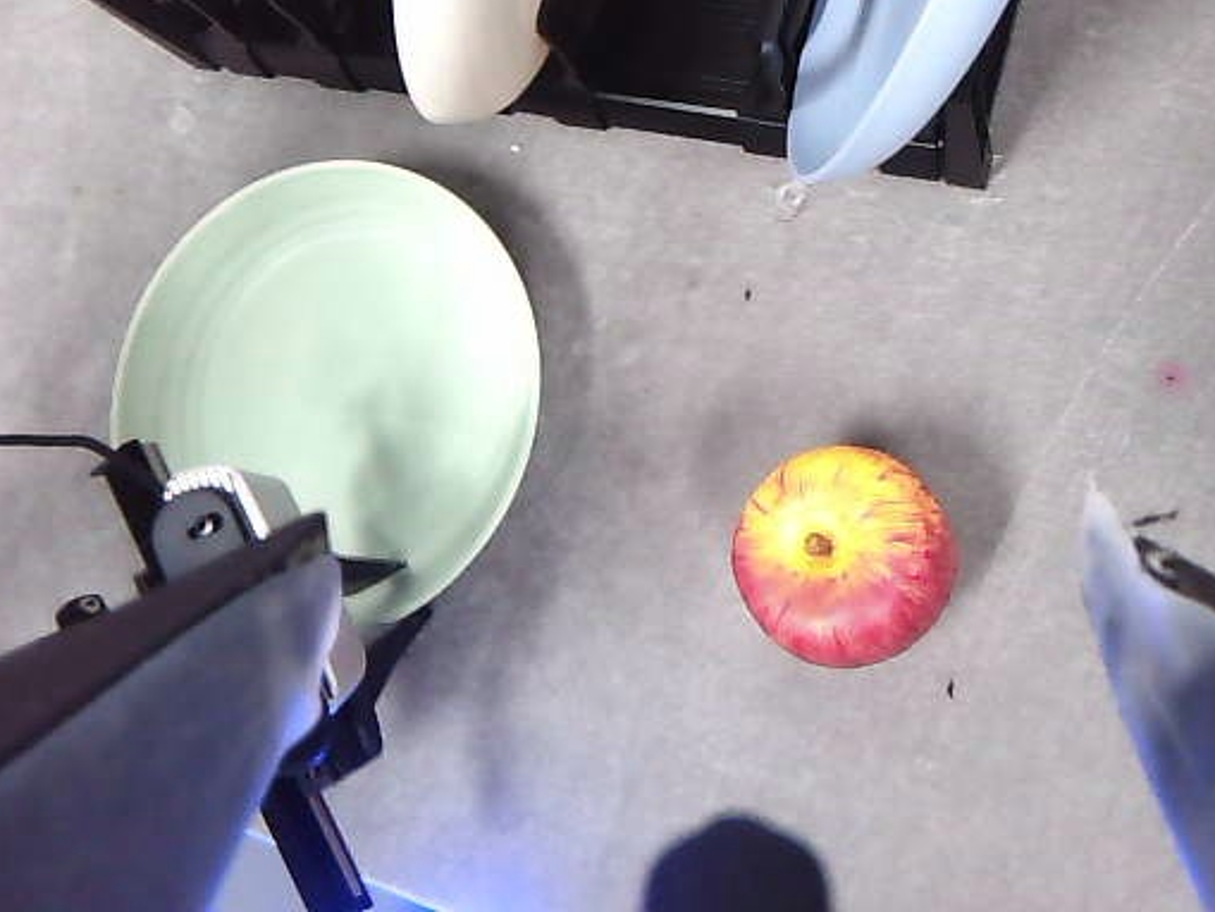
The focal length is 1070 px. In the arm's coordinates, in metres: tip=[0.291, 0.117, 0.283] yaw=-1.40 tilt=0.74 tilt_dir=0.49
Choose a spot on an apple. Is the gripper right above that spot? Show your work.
Apple: at (846, 557)
Spot straight below the gripper: (904, 638)
Gap right in the image: about -0.016 m
Gap up in the image: about 0.024 m
Image right, in the arm's axes = (cos(yaw), sin(yaw)) = (cos(-1.40), sin(-1.40)) = (0.170, -0.985)
Image up, in the arm's axes = (-sin(yaw), cos(yaw)) = (0.985, 0.170)
Move = gap right * image right + gap up * image up = -0.016 * (0.170, -0.985) + 0.024 * (0.985, 0.170) = (0.021, 0.020) m
New position = tip + move = (0.291, 0.117) + (0.021, 0.020) = (0.312, 0.137) m
Length of the move = sqrt(0.021^2 + 0.020^2) = 0.029 m
Lined up (within 0.02 m)? 0.029 >= 0.02, so no
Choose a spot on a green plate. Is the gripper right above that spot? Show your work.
Green plate: at (323, 366)
Spot straight below the gripper: (904, 638)
Gap right in the image: about -0.254 m
Gap up in the image: about 0.120 m
Image right, in the arm's axes = (cos(yaw), sin(yaw)) = (cos(-1.40), sin(-1.40)) = (0.170, -0.985)
Image up, in the arm's axes = (-sin(yaw), cos(yaw)) = (0.985, 0.170)
Move = gap right * image right + gap up * image up = -0.254 * (0.170, -0.985) + 0.120 * (0.985, 0.170) = (0.075, 0.271) m
New position = tip + move = (0.291, 0.117) + (0.075, 0.271) = (0.366, 0.388) m
Length of the move = sqrt(0.075^2 + 0.271^2) = 0.281 m
Lined up (within 0.02 m)? 0.281 >= 0.02, so no
